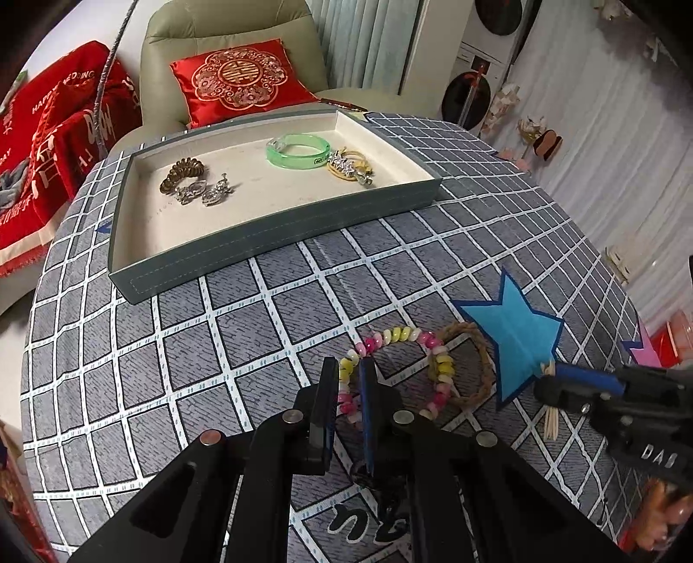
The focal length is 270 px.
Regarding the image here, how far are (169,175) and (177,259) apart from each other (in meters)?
0.13

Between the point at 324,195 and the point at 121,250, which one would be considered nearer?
the point at 121,250

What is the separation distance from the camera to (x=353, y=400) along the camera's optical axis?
0.441 ft

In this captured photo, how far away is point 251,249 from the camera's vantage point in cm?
17.9

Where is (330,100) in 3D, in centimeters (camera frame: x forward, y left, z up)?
(67.9, 6.1, 61.7)

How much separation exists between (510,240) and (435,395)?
0.686 ft

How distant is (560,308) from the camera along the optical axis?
212 millimetres

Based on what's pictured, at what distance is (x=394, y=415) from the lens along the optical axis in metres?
0.08

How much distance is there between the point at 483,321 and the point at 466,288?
31 millimetres

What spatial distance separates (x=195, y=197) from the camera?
0.691 ft

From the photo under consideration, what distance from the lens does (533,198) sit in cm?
34.9

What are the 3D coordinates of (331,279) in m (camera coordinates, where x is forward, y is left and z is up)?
(0.184, 0.013, 0.011)

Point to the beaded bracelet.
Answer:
[403, 335]

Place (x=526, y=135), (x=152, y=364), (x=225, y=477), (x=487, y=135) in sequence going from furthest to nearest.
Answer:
(x=487, y=135)
(x=526, y=135)
(x=152, y=364)
(x=225, y=477)

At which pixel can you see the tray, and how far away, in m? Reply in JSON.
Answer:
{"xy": [277, 234], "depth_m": 0.181}

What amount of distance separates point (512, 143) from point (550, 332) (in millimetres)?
2212

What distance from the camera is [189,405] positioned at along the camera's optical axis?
12.1 centimetres

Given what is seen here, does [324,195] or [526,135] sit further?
[526,135]

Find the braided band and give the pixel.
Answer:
(484, 376)

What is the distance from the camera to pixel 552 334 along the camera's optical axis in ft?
0.63
